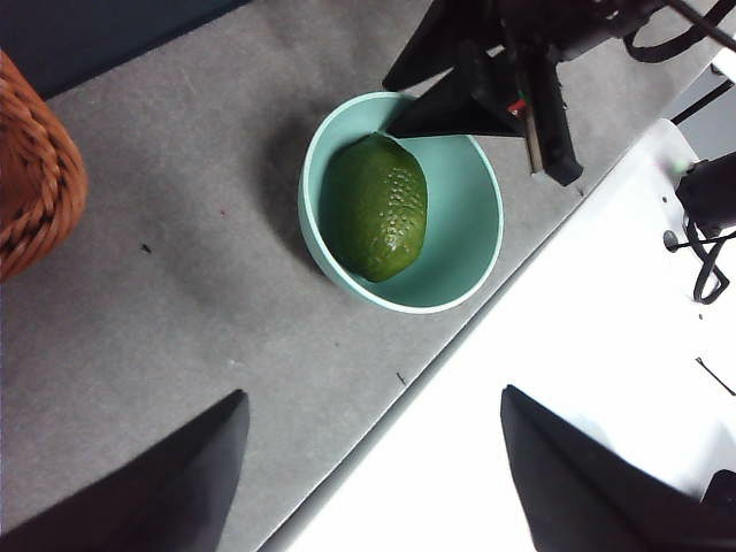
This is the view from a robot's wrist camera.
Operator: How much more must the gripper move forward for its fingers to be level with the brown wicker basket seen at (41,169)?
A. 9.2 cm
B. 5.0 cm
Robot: A
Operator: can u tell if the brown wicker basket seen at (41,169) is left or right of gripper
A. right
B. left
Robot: B
